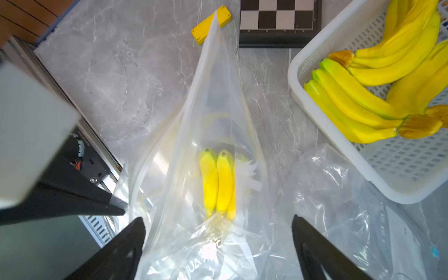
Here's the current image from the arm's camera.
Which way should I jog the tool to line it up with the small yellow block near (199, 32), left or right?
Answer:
Left
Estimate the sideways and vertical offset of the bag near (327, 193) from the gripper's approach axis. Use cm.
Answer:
Right by 23 centimeters, down by 16 centimeters
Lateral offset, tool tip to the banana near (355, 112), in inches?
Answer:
Right by 10 inches
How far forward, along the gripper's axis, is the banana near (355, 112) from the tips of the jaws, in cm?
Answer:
Approximately 22 centimeters
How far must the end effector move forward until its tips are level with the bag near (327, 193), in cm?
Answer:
Approximately 19 centimeters
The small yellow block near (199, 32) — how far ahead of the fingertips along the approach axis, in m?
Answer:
Approximately 0.35 meters
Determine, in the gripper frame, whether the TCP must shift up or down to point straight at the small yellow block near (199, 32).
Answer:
Up
